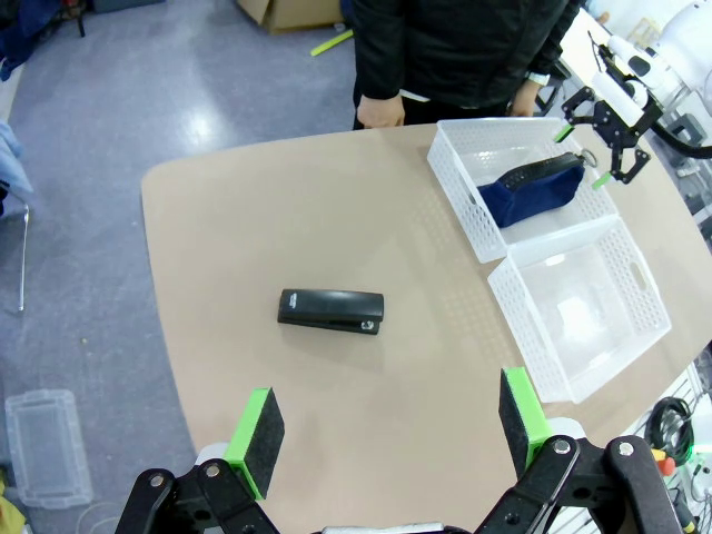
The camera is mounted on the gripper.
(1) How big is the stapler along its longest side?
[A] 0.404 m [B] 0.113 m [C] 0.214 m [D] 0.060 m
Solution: B
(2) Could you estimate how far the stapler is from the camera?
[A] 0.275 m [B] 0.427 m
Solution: B
